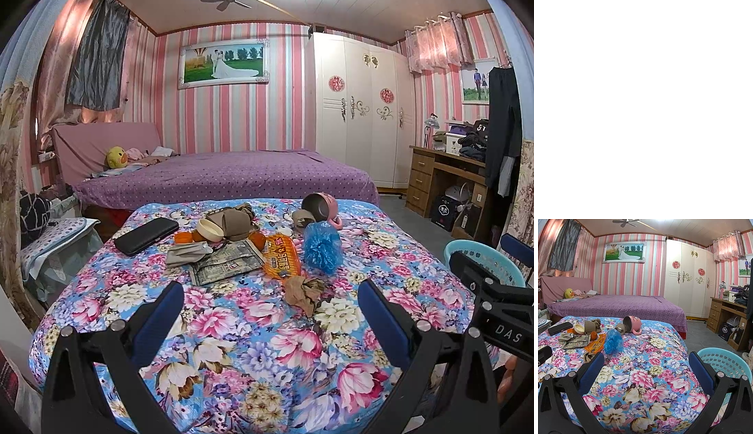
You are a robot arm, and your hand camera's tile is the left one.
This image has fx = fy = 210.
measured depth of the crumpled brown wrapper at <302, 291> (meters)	0.24
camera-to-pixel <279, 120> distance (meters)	2.86
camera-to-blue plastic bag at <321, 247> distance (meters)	0.32
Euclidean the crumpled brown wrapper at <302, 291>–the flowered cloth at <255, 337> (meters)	0.08
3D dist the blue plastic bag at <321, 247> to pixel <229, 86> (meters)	3.08
